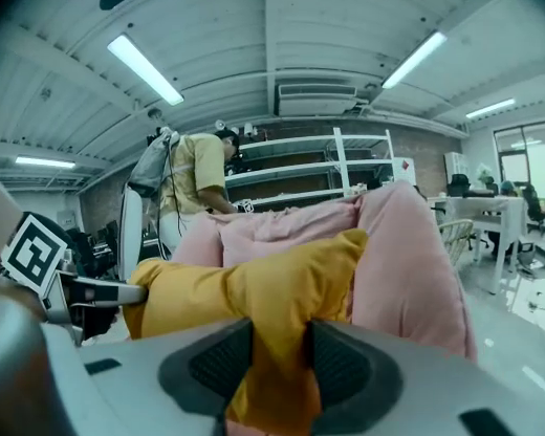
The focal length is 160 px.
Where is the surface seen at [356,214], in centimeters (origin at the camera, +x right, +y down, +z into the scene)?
(18.4, -1.1, 32.0)

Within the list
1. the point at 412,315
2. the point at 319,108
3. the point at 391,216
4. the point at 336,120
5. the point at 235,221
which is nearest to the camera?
the point at 412,315

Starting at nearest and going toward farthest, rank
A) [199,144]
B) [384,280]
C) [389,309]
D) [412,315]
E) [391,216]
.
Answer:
[412,315] → [389,309] → [384,280] → [391,216] → [199,144]

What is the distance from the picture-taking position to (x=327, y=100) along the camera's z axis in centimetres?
228.2

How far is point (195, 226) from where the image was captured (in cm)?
47.8

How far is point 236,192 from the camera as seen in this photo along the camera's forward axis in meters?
2.82

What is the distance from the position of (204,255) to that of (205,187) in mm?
451

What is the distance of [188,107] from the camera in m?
2.33

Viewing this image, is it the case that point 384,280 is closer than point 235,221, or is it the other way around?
point 384,280

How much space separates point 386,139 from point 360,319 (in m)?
3.14

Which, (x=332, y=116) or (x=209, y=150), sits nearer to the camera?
(x=209, y=150)

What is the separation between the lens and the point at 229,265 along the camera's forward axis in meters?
0.40

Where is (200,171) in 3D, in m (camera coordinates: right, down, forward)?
(-0.359, -0.239, 0.762)

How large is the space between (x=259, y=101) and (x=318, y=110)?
41.69 inches

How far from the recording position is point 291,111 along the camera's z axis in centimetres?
257.7

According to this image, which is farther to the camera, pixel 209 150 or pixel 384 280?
pixel 209 150

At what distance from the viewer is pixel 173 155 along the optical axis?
0.73m

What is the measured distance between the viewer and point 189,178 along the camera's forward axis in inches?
30.69

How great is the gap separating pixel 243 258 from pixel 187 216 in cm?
52.4

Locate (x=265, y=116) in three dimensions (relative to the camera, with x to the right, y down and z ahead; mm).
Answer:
(-142, -1868, 2722)

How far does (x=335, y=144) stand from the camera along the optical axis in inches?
97.30

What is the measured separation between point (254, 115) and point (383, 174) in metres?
2.66

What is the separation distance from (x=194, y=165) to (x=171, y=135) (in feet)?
0.68
